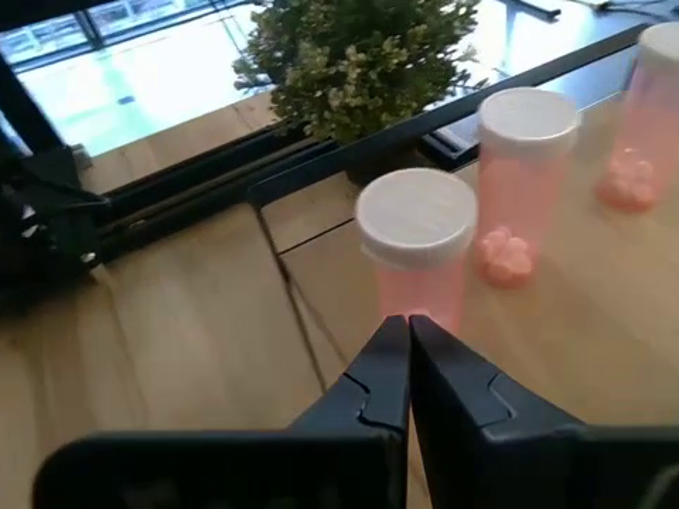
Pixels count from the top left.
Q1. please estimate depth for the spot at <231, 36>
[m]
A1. 2.863

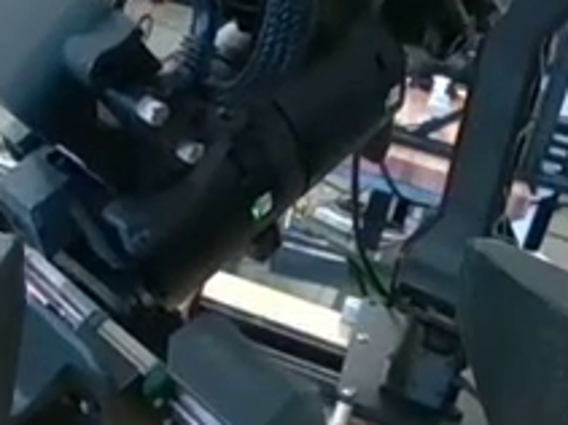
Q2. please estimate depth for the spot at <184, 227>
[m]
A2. 0.223

